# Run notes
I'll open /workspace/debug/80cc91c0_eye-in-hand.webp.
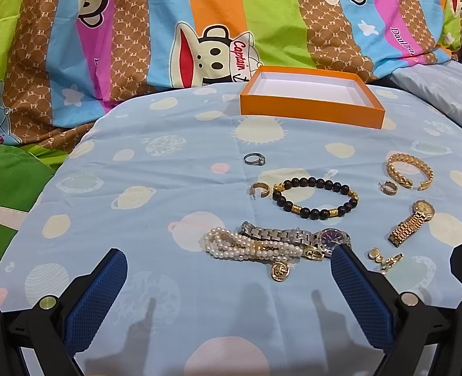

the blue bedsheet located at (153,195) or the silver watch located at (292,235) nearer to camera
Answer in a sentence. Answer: Depth-wise, of the blue bedsheet located at (153,195) and the silver watch located at (292,235), the nearer is the silver watch.
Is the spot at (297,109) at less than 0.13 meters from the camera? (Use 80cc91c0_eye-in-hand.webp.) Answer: No.
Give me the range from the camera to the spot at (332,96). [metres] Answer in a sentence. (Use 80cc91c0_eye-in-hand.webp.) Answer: The camera depth at the spot at (332,96) is 0.405 meters.
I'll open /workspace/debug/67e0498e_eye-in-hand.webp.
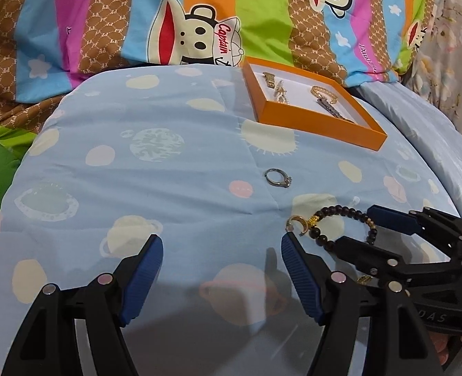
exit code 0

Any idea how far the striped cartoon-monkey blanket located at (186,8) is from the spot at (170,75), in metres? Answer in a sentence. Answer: The striped cartoon-monkey blanket located at (186,8) and the spot at (170,75) are 0.187 meters apart.
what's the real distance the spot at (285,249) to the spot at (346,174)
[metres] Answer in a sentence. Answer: From the spot at (285,249) to the spot at (346,174) it is 0.144 meters.
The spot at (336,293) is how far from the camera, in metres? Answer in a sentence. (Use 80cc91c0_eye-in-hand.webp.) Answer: The spot at (336,293) has a depth from the camera of 0.144 meters.
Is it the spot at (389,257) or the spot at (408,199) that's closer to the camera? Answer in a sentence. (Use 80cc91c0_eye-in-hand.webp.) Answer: Between the spot at (389,257) and the spot at (408,199), the one more in the foreground is the spot at (389,257).
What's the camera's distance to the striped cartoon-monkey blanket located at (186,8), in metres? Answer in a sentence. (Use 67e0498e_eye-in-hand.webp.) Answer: The camera sees the striped cartoon-monkey blanket located at (186,8) at a depth of 0.309 meters.
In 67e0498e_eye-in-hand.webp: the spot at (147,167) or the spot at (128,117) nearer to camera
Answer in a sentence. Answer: For the spot at (147,167) versus the spot at (128,117), closer to the camera is the spot at (147,167).
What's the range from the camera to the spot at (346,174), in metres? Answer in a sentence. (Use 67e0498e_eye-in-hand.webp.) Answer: The camera depth at the spot at (346,174) is 0.211 meters.
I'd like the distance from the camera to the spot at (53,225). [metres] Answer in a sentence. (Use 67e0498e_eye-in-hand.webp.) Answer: The distance from the camera to the spot at (53,225) is 0.114 meters.
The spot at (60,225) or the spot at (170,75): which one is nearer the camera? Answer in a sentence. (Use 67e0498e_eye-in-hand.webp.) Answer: Of the spot at (60,225) and the spot at (170,75), the camera is closer to the spot at (60,225).
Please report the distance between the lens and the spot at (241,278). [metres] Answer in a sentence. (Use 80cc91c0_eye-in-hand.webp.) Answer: The spot at (241,278) has a depth from the camera of 0.161 meters.
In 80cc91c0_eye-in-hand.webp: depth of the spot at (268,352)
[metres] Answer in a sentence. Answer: The estimated depth of the spot at (268,352) from the camera is 0.120 meters.
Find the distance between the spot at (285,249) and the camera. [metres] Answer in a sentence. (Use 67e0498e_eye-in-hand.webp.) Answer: The camera depth at the spot at (285,249) is 0.116 meters.
